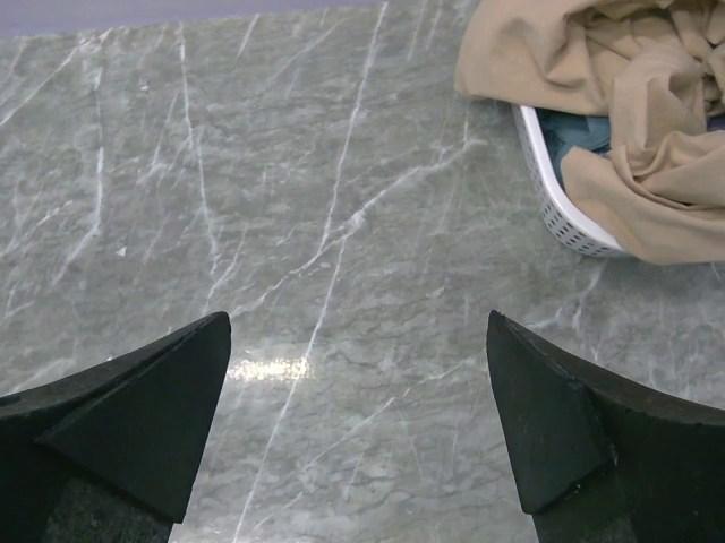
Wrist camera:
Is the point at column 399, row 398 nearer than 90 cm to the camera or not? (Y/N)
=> Y
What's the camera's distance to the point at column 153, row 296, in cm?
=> 41.7 cm
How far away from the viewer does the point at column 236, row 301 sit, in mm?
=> 410 mm
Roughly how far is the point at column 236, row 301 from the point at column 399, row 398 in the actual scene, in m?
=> 0.171 m
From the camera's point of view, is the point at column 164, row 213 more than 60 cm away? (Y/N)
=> N
